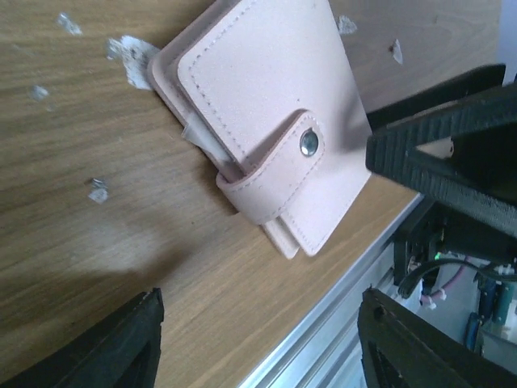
Along where the gripper points, the separation between its tips and the card holder @ (x=255, y=77) is 1.4 in.
The in-plane displacement between the gripper axis and the card holder @ (x=255, y=77) amounts to 0.1 in to the left and 2.5 in up.
